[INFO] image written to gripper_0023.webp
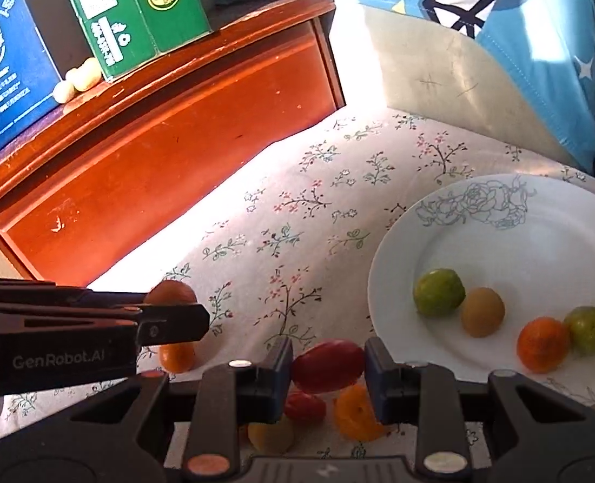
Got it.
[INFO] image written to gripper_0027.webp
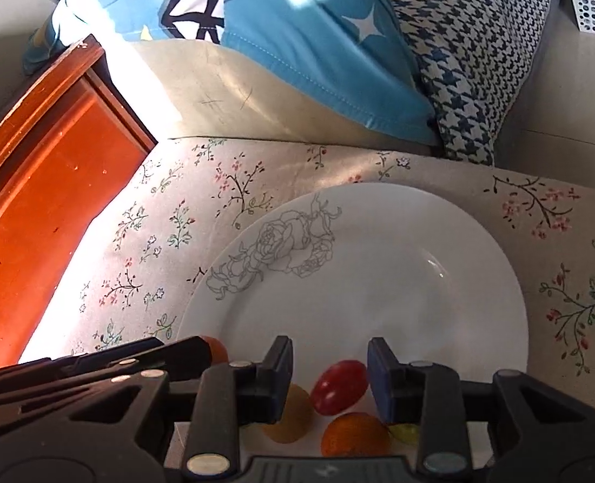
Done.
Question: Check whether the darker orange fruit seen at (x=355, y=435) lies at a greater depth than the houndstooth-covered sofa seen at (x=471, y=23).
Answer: No.

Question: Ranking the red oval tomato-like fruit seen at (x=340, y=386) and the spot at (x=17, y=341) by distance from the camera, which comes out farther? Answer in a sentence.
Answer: I think the spot at (x=17, y=341).

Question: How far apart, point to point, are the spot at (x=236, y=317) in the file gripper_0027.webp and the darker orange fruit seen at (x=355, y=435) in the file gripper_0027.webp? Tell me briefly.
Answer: Best guess: 12.0 cm.

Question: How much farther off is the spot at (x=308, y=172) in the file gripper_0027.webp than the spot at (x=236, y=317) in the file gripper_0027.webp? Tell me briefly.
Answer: 4.3 cm farther.

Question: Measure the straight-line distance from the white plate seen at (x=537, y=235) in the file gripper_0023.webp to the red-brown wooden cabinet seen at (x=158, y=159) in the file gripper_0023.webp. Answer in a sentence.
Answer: It's about 37.5 cm.

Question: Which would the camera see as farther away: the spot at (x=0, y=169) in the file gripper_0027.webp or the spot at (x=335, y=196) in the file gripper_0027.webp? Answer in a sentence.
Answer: That would be the spot at (x=0, y=169) in the file gripper_0027.webp.

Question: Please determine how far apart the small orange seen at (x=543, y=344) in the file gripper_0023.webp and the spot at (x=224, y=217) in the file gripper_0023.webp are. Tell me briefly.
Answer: Roughly 32.6 cm in a straight line.

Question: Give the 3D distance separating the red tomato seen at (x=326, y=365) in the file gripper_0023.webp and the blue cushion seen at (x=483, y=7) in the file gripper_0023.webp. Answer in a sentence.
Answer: I get 31.5 cm.

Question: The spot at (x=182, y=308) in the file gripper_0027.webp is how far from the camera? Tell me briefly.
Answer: Estimated at 28.6 cm.

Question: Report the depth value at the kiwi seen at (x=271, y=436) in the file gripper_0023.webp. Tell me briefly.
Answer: Maybe 20.9 cm.

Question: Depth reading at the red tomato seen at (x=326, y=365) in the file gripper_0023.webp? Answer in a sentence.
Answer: That's 13.6 cm.

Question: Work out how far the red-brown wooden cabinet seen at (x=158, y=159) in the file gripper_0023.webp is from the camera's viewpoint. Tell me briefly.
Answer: 41.7 cm from the camera.

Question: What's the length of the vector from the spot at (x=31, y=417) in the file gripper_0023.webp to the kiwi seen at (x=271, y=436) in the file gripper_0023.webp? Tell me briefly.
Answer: 25.4 cm

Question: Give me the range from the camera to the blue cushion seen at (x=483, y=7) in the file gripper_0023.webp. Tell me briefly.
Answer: 27.3 cm from the camera.

